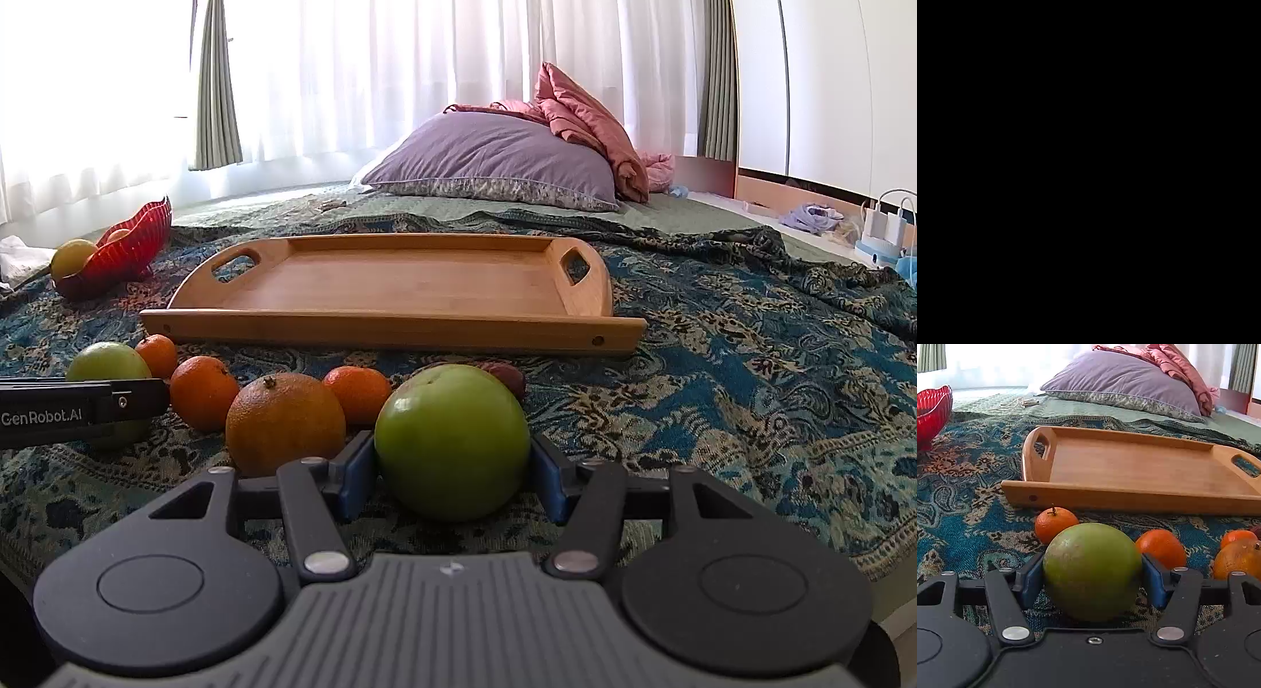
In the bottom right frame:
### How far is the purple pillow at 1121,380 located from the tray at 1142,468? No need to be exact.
756 mm.

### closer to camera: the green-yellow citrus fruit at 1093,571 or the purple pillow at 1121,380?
The green-yellow citrus fruit.

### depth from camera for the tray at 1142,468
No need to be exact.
363 mm.

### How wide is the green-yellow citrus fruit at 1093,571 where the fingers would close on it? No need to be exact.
48 mm.

